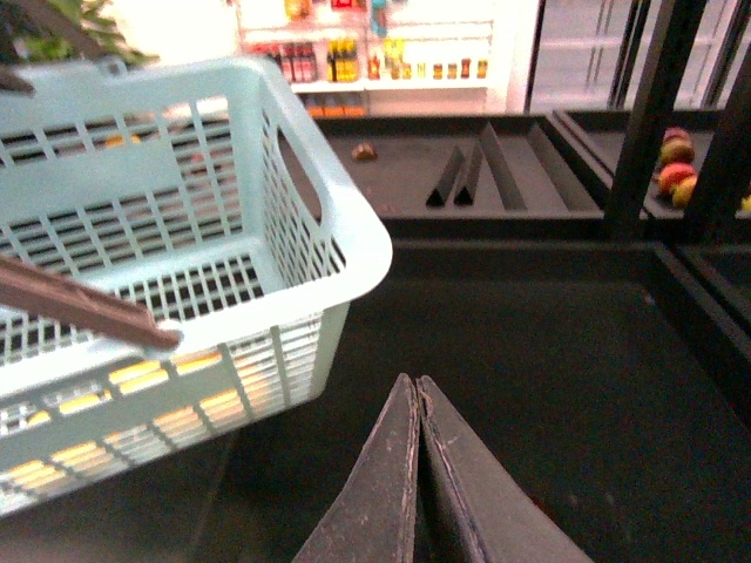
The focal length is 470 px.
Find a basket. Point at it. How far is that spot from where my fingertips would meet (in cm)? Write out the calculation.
Where the fingertips would meet: at (412, 391), depth ~ 10.0 cm
Basket: at (147, 188), depth ~ 43.4 cm
Forward = object depth - fingertip depth = 43.4 - 10.0 = 33.4 cm
Right of the fingertips ~ -22.2 cm
Down from the fingertips ~ -11.5 cm
Total distance = sqrt(forward**2 + right**2 + down**2) = sqrt(33.4**2 + (-22.2)**2 + (-11.5)**2) = 41.7 cm
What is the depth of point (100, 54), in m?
0.358
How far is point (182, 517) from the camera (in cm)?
47.3
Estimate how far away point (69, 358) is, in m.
0.192
